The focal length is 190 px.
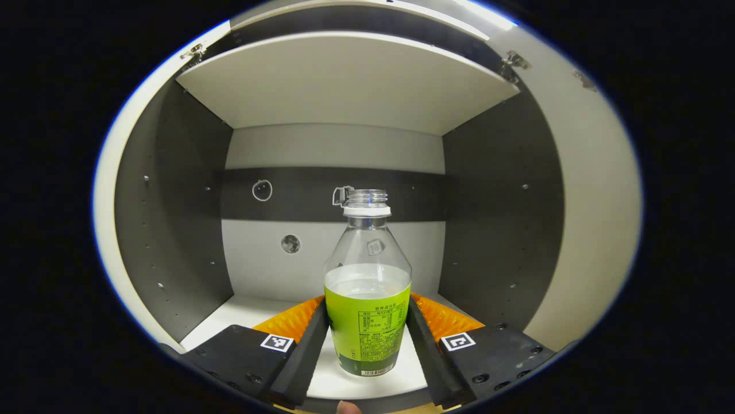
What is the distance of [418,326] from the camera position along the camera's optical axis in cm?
9.0

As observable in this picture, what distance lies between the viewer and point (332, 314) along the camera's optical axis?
107 millimetres

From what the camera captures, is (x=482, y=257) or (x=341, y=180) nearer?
(x=482, y=257)

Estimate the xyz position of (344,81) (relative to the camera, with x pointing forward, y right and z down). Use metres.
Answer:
(0.203, -0.033, -0.212)

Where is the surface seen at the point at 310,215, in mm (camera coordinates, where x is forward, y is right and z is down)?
(322, -103, 12)

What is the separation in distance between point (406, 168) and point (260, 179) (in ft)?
0.96

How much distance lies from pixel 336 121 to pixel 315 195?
17.6 centimetres

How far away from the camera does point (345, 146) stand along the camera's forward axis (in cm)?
33.6

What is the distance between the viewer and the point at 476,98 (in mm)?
206

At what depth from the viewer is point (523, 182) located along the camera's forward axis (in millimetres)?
180

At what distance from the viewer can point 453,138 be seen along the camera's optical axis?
341 millimetres

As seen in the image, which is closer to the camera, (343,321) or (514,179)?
(343,321)

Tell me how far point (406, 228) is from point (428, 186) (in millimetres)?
111

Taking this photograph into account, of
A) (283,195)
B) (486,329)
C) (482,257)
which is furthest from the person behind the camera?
(283,195)

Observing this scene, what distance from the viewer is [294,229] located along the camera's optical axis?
1.043 feet

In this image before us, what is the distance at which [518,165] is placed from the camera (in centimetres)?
18.5

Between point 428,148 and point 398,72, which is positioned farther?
point 428,148

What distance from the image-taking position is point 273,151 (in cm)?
31.1

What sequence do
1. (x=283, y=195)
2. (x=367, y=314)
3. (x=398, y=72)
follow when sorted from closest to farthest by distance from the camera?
1. (x=367, y=314)
2. (x=398, y=72)
3. (x=283, y=195)

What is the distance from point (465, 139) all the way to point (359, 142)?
21.4 centimetres

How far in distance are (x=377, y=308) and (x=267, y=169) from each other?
33.0cm

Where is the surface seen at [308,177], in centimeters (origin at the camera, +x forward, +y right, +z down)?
(32.2, -10.8, -6.8)

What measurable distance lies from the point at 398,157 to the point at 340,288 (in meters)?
0.32
